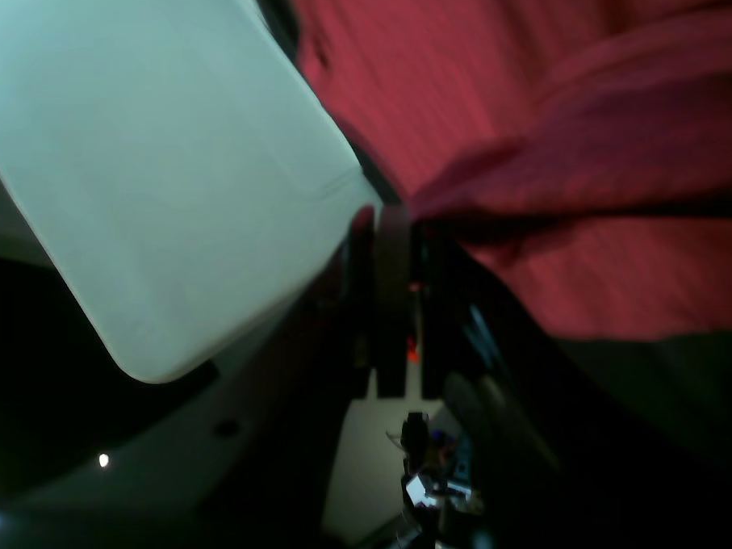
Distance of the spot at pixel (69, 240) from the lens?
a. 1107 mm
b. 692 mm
b.
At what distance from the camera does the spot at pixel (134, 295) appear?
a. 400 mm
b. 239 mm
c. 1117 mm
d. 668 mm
d.
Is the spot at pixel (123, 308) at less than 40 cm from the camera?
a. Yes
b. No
b.
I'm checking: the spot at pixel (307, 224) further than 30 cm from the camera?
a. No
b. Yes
b.
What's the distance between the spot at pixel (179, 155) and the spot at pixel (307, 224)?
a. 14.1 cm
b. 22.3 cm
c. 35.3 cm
b.
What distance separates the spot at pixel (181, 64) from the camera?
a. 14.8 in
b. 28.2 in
b.
